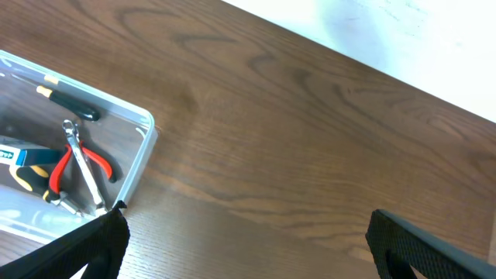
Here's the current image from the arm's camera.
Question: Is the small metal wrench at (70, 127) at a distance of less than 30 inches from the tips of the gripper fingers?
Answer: Yep

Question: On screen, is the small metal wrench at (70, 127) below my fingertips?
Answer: Nope

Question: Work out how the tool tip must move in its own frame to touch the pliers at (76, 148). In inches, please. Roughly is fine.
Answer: 10 inches left, then 4 inches down, then 10 inches forward

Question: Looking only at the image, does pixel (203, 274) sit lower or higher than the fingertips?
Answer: Lower

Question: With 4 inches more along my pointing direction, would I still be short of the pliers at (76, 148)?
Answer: Yep

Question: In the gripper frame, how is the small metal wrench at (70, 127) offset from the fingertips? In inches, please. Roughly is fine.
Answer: 11 inches left, then 3 inches down, then 12 inches forward

